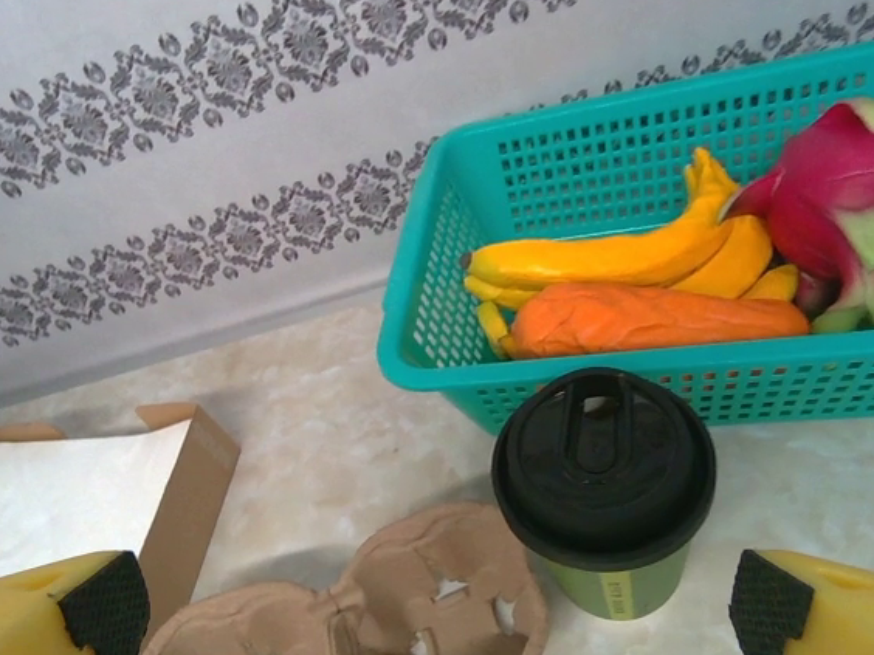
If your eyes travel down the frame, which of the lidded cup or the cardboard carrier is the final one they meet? the cardboard carrier
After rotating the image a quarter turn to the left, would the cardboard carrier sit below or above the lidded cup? below
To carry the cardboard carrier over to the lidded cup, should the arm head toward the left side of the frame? no
